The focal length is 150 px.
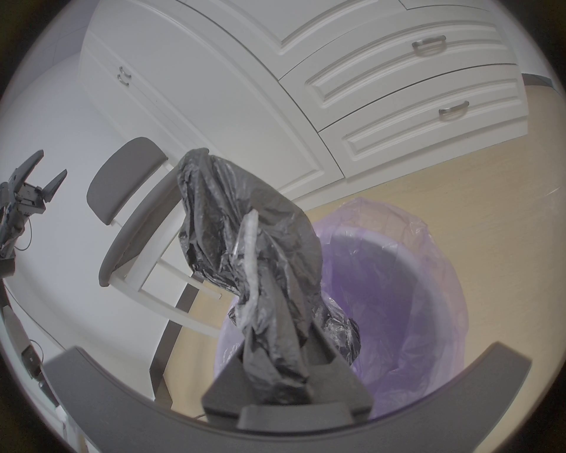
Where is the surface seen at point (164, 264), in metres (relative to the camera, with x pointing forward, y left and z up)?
(0.535, 0.502, -0.158)

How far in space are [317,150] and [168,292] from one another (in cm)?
108.7

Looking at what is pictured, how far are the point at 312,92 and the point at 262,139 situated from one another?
213 mm

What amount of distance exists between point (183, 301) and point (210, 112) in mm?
1025

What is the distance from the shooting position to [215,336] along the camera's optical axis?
327 mm

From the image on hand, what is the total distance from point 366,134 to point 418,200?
0.770 ft

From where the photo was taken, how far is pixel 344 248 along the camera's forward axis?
0.148 m

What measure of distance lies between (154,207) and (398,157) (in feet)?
2.097

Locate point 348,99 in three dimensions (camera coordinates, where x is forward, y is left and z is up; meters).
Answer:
(0.303, -0.166, 0.324)

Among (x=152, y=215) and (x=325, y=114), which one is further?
(x=325, y=114)

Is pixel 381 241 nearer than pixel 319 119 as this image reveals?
Yes

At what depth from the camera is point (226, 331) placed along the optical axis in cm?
16.2

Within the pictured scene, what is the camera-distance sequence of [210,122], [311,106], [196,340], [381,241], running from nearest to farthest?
1. [381,241]
2. [311,106]
3. [210,122]
4. [196,340]

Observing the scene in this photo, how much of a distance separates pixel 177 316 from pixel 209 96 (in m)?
0.627

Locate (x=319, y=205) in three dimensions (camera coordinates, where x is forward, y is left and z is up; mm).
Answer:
(626, -154, 89)

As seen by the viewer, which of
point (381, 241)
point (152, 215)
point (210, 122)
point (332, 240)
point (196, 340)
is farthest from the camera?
point (196, 340)

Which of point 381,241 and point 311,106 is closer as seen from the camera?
point 381,241

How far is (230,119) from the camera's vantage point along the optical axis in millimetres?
421

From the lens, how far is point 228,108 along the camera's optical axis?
1.296 feet

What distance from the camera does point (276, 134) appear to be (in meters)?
0.434

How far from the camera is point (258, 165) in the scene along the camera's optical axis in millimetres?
544

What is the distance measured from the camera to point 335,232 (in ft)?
0.496

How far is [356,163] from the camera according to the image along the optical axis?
43.3cm
